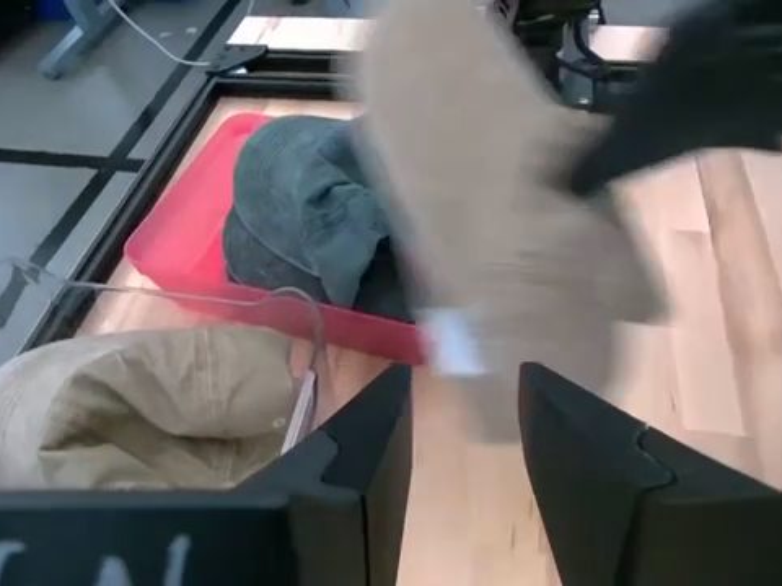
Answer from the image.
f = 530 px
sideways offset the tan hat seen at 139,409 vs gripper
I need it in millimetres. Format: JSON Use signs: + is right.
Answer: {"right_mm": -170}
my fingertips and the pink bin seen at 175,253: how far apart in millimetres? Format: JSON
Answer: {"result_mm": 398}
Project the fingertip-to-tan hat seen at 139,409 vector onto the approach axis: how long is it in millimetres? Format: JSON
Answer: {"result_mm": 161}
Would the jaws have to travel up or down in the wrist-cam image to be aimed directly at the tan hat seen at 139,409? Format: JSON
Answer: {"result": "down"}
